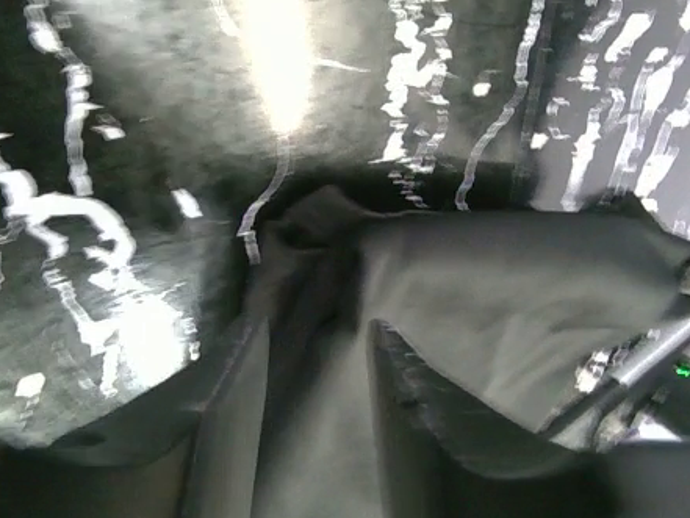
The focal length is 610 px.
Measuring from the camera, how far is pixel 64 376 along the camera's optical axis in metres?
0.154

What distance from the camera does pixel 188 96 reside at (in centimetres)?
13.4

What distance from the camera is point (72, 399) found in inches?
6.29

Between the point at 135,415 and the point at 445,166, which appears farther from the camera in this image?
the point at 445,166

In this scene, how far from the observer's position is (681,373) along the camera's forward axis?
0.548 metres

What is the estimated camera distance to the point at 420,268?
19.7 cm

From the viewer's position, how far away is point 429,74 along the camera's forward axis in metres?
0.178

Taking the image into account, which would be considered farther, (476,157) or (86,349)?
(476,157)

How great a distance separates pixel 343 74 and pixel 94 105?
0.064 m

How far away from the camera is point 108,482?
0.059 meters

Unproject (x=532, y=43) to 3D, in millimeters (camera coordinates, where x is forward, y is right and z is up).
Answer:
(200, 61, 71)

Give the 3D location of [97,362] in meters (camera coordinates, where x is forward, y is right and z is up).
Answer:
(0.158, -0.065, -0.027)

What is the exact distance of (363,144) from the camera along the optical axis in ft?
0.580

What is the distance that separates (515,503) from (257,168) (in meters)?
0.117

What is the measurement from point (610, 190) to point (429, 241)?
0.144 meters

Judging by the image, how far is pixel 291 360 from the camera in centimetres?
18.6

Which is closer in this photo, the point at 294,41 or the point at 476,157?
the point at 294,41

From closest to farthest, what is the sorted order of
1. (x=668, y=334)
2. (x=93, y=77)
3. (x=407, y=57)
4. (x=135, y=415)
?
(x=135, y=415) < (x=93, y=77) < (x=407, y=57) < (x=668, y=334)

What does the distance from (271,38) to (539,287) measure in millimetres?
153

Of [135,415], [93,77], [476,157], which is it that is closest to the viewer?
[135,415]

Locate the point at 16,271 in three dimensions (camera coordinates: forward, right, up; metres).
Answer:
(0.131, -0.072, -0.003)

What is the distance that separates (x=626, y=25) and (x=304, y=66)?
145mm

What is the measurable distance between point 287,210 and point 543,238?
112 millimetres
